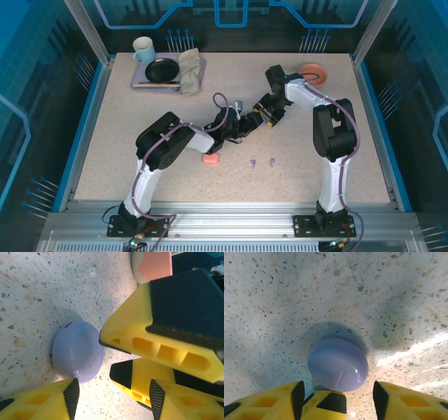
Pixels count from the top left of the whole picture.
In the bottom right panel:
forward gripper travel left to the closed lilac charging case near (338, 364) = 10 millimetres
